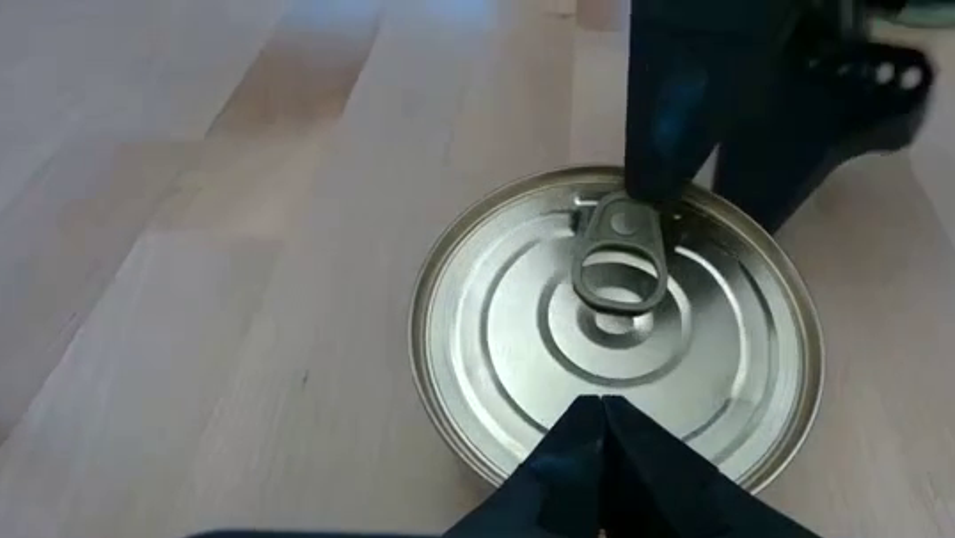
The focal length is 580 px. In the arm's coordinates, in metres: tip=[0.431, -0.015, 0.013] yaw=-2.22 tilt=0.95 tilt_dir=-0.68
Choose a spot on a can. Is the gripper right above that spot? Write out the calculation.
Can: at (710, 361)
Where the gripper would land: (582, 478)
Offset right in the picture ~ 0.025 m
Offset up in the picture ~ 0.017 m
Picture right, in the arm's axes = (cos(yaw), sin(yaw)) = (cos(-2.22), sin(-2.22)) = (-0.605, -0.797)
Picture up, in the arm's axes = (-sin(yaw), cos(yaw)) = (0.797, -0.605)
Move = offset right * picture right + offset up * picture up = 0.025 * (-0.605, -0.797) + 0.017 * (0.797, -0.605) = (-0.002, -0.030) m
Target = tip + move = (0.431, -0.015) + (-0.002, -0.030) = (0.429, -0.045) m
Length of the move = sqrt((-0.002)**2 + (-0.030)**2) = 0.030 m
Lined up (within 0.02 m)? 0.030 >= 0.02, so no
